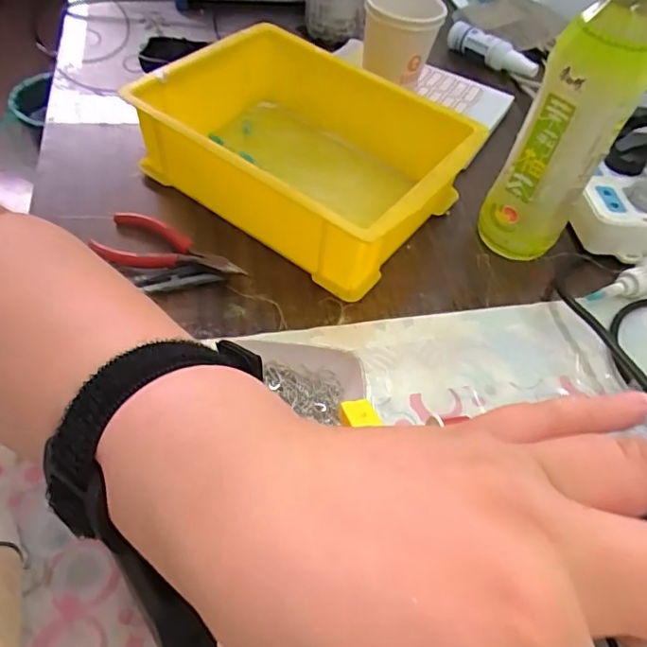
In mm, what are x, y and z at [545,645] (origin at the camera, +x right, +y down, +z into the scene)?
(42, 61, 102)

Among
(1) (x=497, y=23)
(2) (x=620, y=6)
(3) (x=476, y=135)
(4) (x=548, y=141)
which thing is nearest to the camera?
(2) (x=620, y=6)

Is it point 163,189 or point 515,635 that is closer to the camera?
point 515,635

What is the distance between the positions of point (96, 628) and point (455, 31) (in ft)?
2.205

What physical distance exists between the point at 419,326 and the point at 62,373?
0.838ft

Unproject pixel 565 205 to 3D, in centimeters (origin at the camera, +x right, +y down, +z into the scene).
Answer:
(18.4, -9.0, 41.4)

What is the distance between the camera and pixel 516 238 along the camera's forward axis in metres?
0.433

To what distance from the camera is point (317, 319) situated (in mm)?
395

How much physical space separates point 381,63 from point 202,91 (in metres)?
0.220

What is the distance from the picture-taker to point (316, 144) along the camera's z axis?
0.520 meters

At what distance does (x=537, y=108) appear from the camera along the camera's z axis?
0.374 meters

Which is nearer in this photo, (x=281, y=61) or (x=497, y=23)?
(x=281, y=61)

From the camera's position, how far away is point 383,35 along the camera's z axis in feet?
1.688

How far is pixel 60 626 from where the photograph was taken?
0.873 feet

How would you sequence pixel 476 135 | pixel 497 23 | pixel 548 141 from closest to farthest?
pixel 548 141 → pixel 476 135 → pixel 497 23

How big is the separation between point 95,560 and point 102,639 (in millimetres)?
39

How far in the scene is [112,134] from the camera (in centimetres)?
49.7

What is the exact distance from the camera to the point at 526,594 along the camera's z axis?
10.7 centimetres

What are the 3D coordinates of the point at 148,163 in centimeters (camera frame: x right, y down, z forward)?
(-14.6, -13.4, 45.6)

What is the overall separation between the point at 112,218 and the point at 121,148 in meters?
0.091

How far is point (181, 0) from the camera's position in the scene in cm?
63.4

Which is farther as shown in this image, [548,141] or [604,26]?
[548,141]

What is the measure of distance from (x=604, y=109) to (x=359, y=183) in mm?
201
